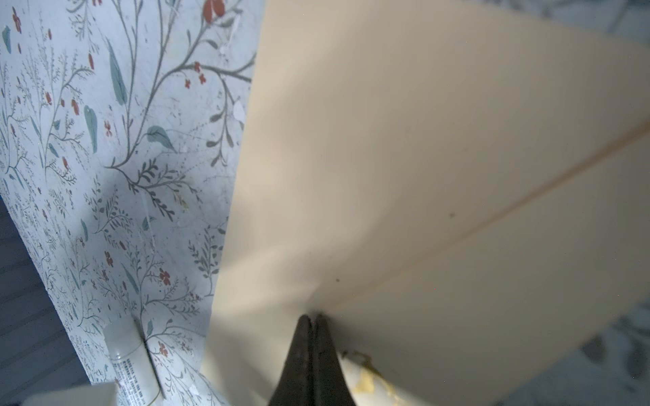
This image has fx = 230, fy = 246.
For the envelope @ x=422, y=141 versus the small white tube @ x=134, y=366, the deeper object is the small white tube.
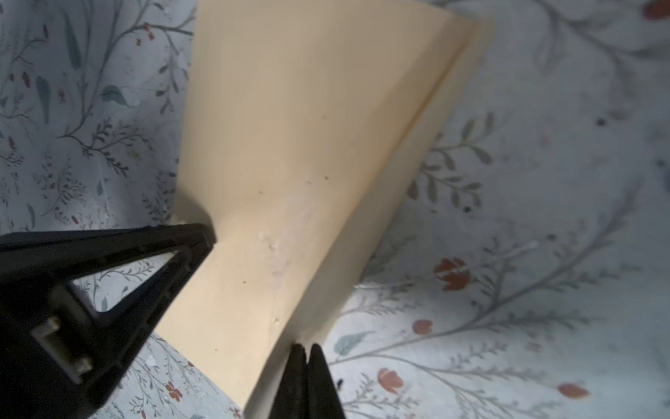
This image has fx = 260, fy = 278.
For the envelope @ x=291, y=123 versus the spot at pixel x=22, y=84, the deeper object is the spot at pixel x=22, y=84.
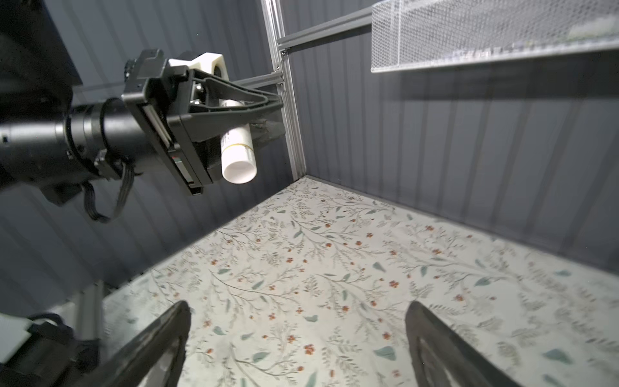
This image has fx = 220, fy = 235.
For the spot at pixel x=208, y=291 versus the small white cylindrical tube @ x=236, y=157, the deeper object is the spot at pixel x=208, y=291.
